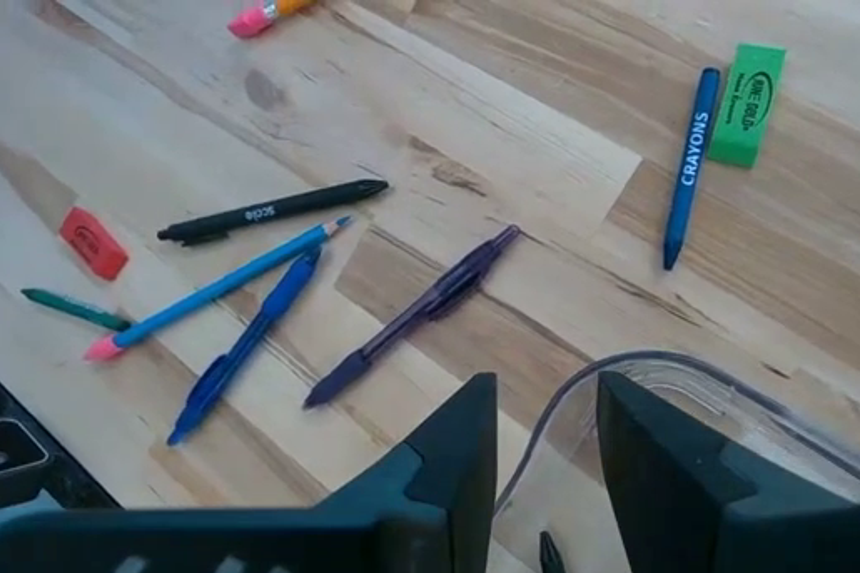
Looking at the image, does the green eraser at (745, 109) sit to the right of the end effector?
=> Yes.
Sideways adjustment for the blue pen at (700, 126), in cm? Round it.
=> 7 centimeters right.
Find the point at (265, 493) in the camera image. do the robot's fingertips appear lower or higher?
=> Higher.
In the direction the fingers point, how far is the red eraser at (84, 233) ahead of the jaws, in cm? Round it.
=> 23 centimeters.
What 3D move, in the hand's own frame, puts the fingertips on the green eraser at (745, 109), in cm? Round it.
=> 9 centimeters right, then 5 centimeters up, then 15 centimeters forward.
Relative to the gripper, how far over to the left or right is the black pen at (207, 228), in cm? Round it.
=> 18 centimeters left.
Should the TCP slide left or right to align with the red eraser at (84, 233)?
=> Left.
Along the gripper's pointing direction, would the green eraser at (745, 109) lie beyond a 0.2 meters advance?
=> No.
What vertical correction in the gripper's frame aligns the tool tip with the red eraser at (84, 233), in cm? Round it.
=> 2 centimeters down.
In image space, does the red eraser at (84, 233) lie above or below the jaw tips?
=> Above.
